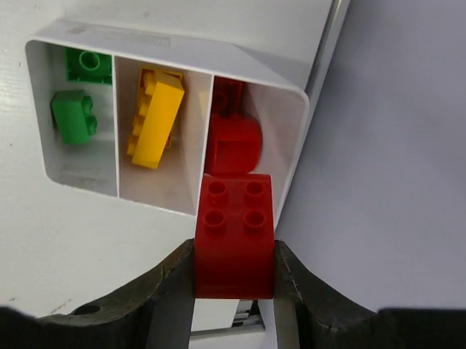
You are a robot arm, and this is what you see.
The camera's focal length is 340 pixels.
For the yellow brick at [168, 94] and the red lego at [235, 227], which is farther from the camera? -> yellow brick
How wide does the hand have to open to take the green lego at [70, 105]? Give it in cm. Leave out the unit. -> 2.5
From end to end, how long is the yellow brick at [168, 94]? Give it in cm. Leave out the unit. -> 6.8
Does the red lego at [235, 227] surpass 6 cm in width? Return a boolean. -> false
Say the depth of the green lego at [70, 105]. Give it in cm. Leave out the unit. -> 23.7
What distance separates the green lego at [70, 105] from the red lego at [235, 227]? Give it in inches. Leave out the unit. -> 6.8
